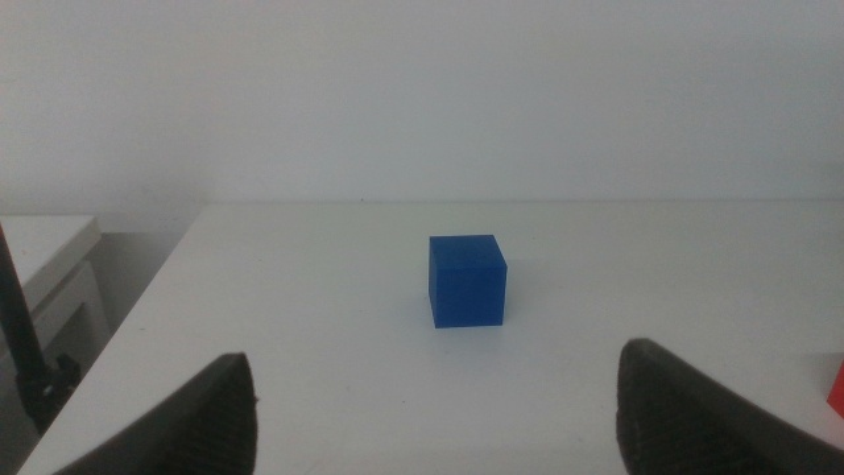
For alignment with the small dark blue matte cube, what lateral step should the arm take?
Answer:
Right: 28 mm
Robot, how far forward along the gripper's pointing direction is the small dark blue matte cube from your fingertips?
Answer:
275 mm
